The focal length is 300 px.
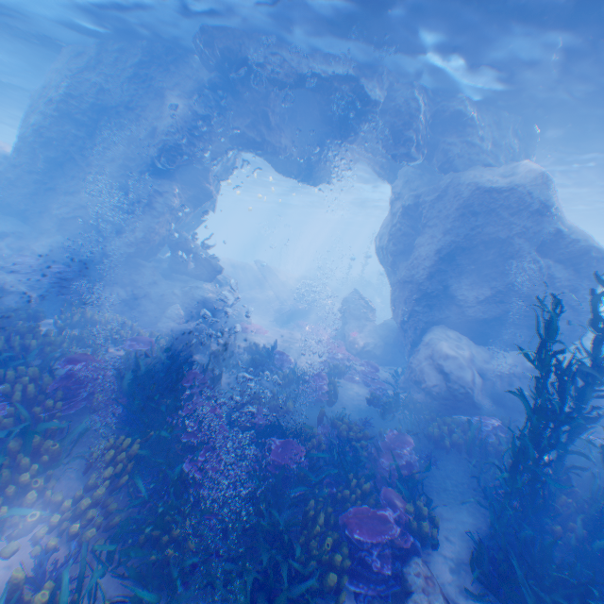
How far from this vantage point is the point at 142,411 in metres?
6.70

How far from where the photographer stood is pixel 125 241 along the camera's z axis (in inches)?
543

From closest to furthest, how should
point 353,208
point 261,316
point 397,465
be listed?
point 397,465
point 261,316
point 353,208

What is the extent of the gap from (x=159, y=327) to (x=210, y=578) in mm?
10253

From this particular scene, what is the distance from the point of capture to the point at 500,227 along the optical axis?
11594mm

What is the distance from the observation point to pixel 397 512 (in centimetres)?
677

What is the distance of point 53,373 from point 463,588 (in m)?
9.44

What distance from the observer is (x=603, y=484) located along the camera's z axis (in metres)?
8.09

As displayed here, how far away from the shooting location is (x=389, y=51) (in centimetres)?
1041

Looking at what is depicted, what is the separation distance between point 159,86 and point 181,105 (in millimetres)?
1460

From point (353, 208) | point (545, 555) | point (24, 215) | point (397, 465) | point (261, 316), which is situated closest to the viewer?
point (545, 555)

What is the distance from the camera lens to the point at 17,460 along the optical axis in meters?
4.85

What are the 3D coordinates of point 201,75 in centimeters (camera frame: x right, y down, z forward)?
(-419, -942, 1259)

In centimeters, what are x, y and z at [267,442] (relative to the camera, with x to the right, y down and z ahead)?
(-88, 359, 775)

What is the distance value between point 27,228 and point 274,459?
17.3 meters

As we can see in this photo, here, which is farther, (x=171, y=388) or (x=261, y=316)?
(x=261, y=316)

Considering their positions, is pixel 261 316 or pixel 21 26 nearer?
pixel 21 26

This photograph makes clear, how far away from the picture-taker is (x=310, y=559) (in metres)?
5.34

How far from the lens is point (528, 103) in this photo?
476 inches

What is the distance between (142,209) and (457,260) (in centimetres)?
1426

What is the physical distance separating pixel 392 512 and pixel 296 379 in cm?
659

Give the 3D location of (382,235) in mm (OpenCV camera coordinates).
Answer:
(4521, -3728, 16922)
